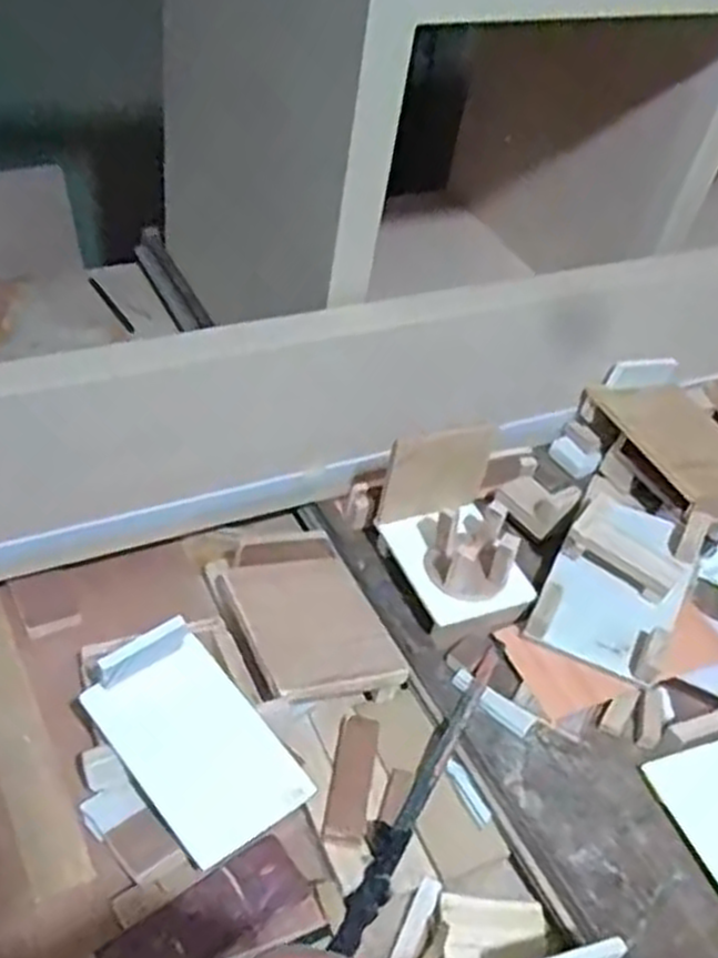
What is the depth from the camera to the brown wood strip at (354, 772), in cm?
70.8
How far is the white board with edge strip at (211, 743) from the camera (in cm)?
64.1
